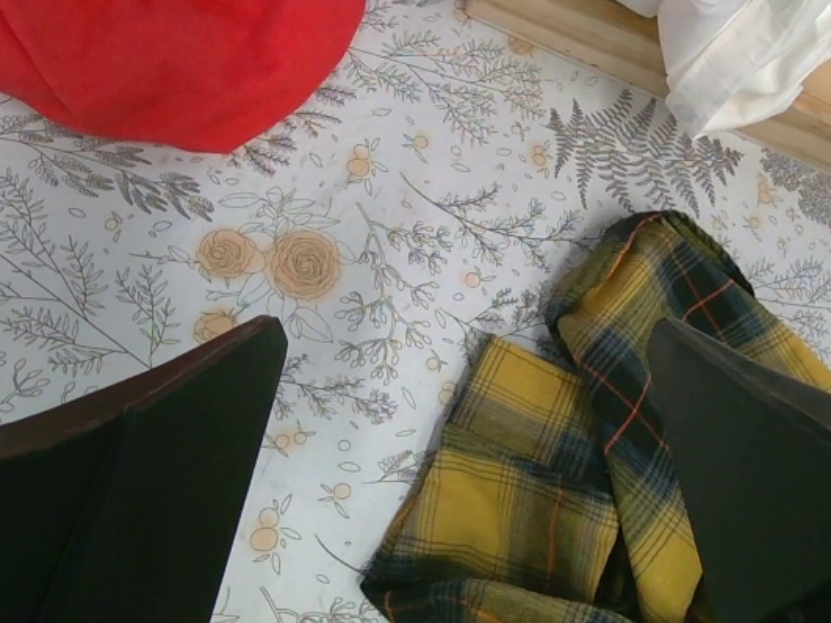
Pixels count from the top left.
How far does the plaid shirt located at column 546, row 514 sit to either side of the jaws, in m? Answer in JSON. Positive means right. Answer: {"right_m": 0.038}
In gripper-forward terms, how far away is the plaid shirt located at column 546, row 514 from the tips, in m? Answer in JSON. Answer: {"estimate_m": 0.016}
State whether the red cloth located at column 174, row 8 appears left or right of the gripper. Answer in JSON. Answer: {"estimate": "left"}
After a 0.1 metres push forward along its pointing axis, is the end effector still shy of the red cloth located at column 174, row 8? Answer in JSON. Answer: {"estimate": true}
